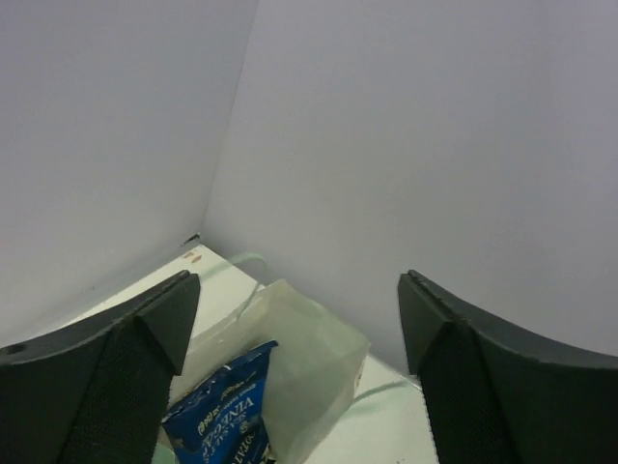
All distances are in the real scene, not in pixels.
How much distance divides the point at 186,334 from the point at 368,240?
0.572 metres

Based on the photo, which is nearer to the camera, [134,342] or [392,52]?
[134,342]

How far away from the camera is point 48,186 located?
441 millimetres

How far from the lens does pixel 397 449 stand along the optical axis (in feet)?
1.910

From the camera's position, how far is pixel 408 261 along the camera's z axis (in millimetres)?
675

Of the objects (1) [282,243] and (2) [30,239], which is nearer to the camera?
(2) [30,239]

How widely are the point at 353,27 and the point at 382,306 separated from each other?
48.9cm

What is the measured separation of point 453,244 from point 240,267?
0.457 m

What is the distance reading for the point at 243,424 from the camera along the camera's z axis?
0.398 meters

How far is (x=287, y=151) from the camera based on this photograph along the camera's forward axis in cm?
69.1

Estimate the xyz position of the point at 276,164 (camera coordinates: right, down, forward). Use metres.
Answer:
(-0.073, -0.132, 0.711)

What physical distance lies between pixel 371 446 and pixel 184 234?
535mm

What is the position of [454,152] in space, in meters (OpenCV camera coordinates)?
(0.213, -0.127, 0.575)

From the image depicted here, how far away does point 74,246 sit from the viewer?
0.525 meters

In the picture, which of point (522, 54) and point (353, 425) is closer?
point (522, 54)

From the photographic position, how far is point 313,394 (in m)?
0.358

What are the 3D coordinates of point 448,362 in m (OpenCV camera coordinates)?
(0.035, 0.033, 0.098)

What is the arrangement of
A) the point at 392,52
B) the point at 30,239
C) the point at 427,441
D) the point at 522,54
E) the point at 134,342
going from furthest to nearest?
1. the point at 427,441
2. the point at 392,52
3. the point at 522,54
4. the point at 30,239
5. the point at 134,342

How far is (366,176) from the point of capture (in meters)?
0.648

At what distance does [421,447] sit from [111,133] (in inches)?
25.73

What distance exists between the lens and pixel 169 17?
0.475m

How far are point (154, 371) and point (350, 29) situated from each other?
586 mm

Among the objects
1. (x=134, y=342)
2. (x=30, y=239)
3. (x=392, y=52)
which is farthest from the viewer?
(x=392, y=52)
